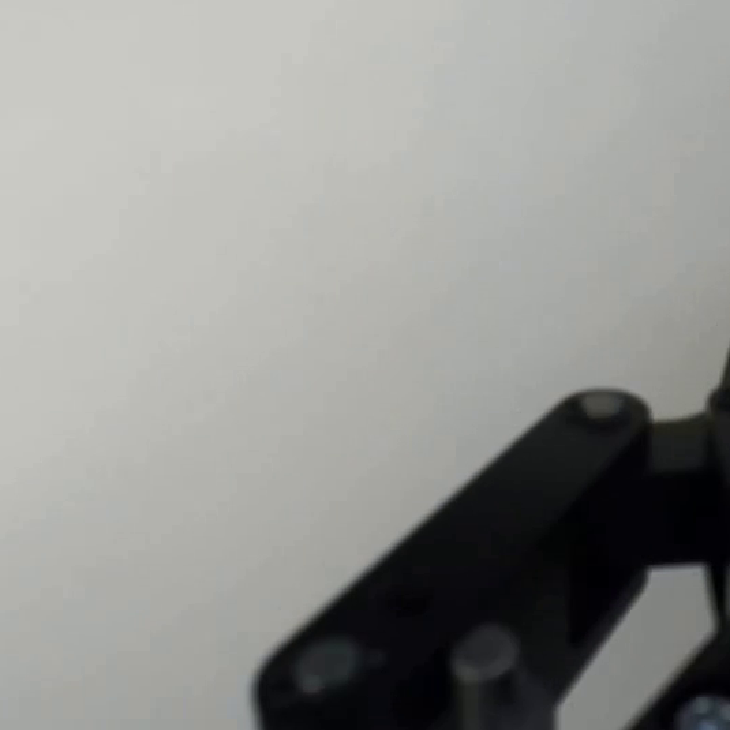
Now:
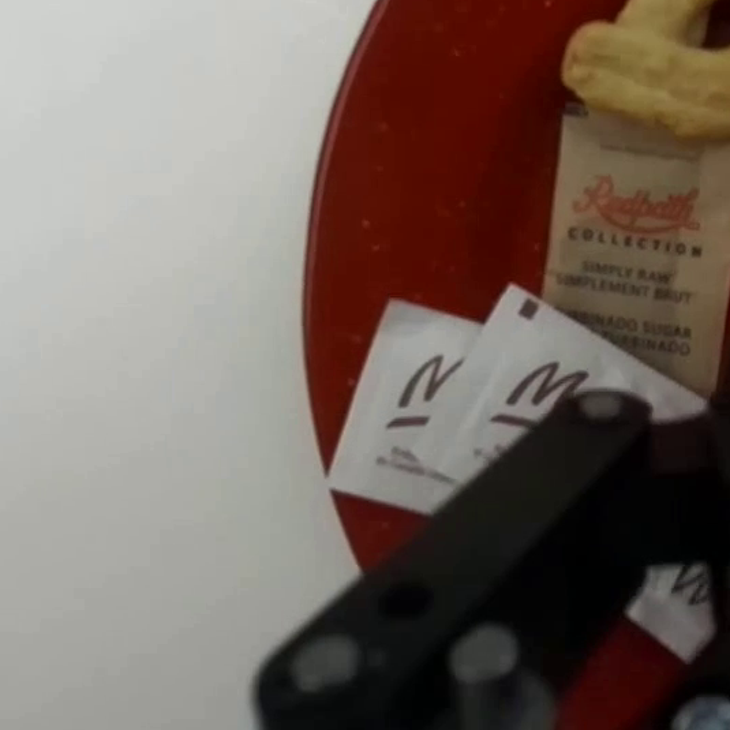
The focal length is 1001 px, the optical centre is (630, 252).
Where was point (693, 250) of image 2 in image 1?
out of view
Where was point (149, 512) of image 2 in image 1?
out of view
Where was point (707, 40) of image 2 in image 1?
out of view
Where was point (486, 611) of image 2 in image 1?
on the gripper
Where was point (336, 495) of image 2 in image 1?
out of view
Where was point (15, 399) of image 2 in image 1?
out of view
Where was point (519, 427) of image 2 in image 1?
out of view
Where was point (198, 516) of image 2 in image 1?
out of view
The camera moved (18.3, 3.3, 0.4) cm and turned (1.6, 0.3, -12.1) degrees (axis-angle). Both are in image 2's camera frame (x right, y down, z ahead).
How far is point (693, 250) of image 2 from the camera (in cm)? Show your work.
Match in image 1: out of view, so can't triangulate
Estimated depth: about 21.8 cm
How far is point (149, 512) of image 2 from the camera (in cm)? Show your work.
Match in image 1: out of view, so can't triangulate
Estimated depth: about 24.8 cm
